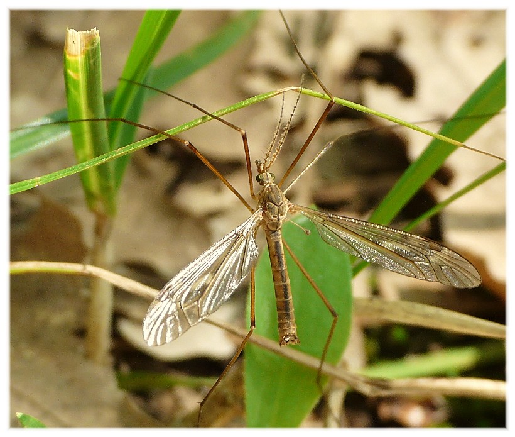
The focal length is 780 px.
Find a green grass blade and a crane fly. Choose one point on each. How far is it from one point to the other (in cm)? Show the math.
Green grass blade: at (131, 148), depth: about 8.1 cm
Crane fly: at (271, 218), depth: about 9.8 cm
Gap in the image plane: about 1.6 cm
Depth gap = 9.8 - 8.1 = 1.7 cm
Total distance = sqrt(gap in the image plane^2 + depth gap^2) = sqrt(1.6^2 + 1.7^2) = 2.3 cm
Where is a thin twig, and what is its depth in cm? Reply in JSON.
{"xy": [297, 355], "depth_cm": 9.8}
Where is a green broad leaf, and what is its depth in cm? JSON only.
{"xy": [314, 320], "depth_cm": 9.9}
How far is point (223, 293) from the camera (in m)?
0.090
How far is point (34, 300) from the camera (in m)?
0.115
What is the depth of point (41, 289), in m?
0.116
